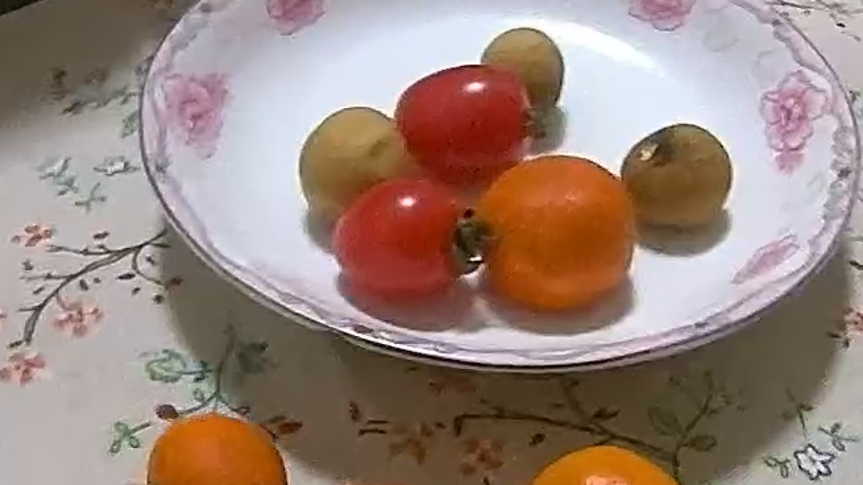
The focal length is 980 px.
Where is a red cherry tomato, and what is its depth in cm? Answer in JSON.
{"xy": [463, 121], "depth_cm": 24.1}
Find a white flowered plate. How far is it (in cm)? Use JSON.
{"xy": [339, 20], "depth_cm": 29.1}
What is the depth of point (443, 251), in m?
0.211
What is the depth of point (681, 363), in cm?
22.7
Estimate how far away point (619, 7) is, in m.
0.298
